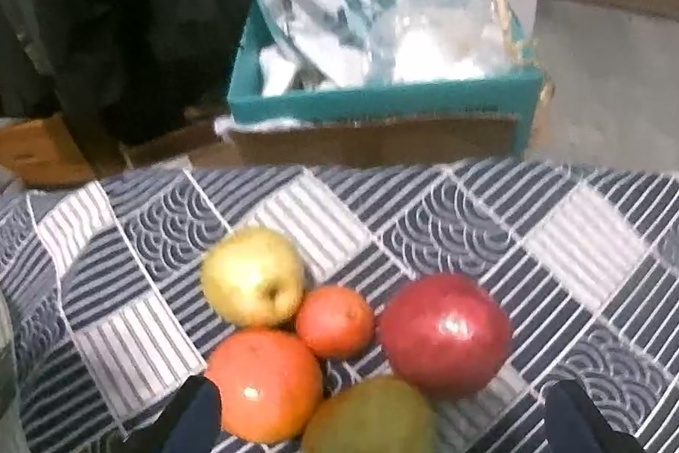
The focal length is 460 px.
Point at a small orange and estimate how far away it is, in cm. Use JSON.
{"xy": [333, 320], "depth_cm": 25.6}
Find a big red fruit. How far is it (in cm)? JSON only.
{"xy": [445, 337], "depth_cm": 22.4}
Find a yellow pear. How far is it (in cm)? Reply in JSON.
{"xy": [251, 276], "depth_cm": 24.5}
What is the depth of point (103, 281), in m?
0.303
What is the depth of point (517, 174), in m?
0.329
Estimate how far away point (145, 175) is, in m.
0.353
